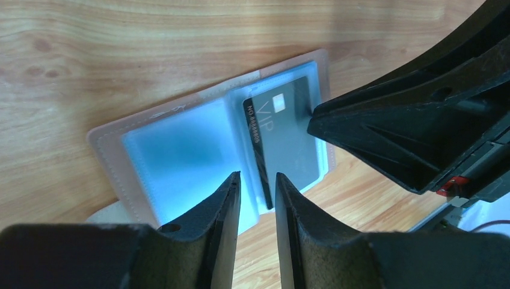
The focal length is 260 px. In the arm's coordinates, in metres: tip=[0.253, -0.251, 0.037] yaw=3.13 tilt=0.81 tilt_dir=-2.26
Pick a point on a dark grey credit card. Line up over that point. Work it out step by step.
Dark grey credit card: pixel (278, 108)
Spot straight below the gripper: (232, 162)
Offset right in the picture ≈ 0.031 m
Offset up in the picture ≈ 0.034 m
Picture right, in the arm's axes = (cos(yaw), sin(yaw)) = (cos(3.13), sin(3.13)) = (-1.000, 0.012)
Picture up, in the arm's axes = (-sin(yaw), cos(yaw)) = (-0.012, -1.000)
Move = offset right × picture right + offset up × picture up = 0.031 × (-1.000, 0.012) + 0.034 × (-0.012, -1.000) = (-0.031, -0.034) m
New position = tip + move = (0.253, -0.251) + (-0.031, -0.034) = (0.222, -0.285) m
Length of the move = √((-0.031)² + (-0.034)²) = 0.046 m
Lined up to begin with (within 0.02 m)? 0.046 ≥ 0.02, so no
